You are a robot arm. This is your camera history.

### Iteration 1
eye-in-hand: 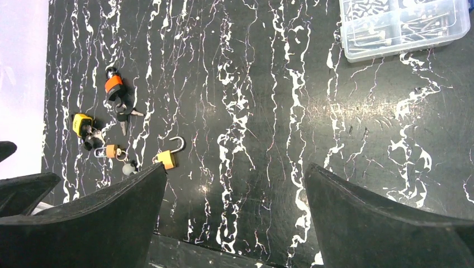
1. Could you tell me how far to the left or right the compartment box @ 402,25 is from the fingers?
Right: 23.1 cm

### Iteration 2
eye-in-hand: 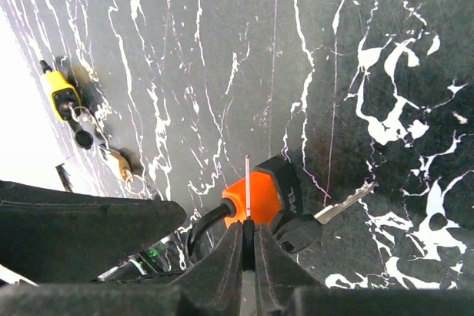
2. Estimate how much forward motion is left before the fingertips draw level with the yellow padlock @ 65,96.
24.3 cm
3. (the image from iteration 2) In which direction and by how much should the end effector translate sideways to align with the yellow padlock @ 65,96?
Left: 20.5 cm
